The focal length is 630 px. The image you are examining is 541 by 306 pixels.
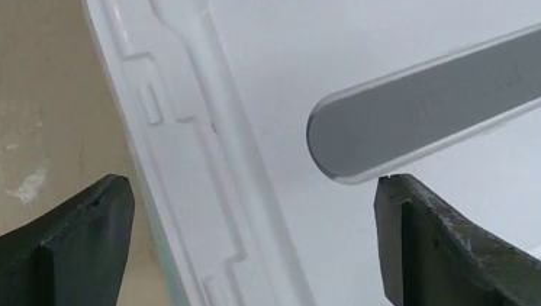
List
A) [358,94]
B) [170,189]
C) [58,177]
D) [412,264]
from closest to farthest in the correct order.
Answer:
1. [412,264]
2. [170,189]
3. [358,94]
4. [58,177]

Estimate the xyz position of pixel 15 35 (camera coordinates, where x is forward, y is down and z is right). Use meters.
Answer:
(0.401, -0.076, -0.164)

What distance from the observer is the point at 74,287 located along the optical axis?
0.363 ft

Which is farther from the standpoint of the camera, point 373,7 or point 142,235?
point 142,235

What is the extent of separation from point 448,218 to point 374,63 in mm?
150

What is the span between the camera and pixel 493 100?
0.913ft

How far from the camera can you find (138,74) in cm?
22.3

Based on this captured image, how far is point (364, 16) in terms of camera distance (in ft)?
0.842

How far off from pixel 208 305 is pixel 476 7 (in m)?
0.178

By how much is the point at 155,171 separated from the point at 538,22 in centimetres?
20.2

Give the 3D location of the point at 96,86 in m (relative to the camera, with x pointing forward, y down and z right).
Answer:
(0.415, -0.045, -0.115)

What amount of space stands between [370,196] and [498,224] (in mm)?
65

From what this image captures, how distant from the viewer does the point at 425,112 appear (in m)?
0.261

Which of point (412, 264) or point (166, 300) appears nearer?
point (412, 264)

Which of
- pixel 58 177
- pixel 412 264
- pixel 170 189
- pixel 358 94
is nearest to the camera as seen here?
pixel 412 264

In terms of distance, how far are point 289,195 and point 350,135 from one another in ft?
0.115

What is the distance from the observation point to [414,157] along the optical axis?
257 mm

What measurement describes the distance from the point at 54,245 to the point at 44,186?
0.324 meters

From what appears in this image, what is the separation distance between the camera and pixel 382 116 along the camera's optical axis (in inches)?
9.98

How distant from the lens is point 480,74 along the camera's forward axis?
27.7 cm

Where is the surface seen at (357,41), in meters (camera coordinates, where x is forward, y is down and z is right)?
(0.254, -0.046, 0.036)

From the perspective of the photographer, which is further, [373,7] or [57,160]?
[57,160]

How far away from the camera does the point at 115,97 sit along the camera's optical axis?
0.730ft
